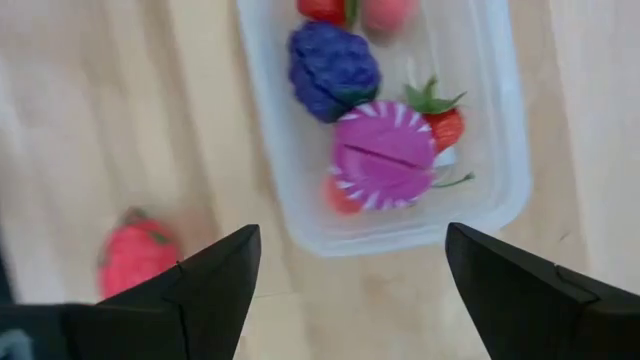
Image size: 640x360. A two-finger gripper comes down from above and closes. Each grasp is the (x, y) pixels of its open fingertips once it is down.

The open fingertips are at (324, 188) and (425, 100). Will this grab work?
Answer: Yes

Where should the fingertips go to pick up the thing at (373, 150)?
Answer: [[311, 145], [405, 78]]

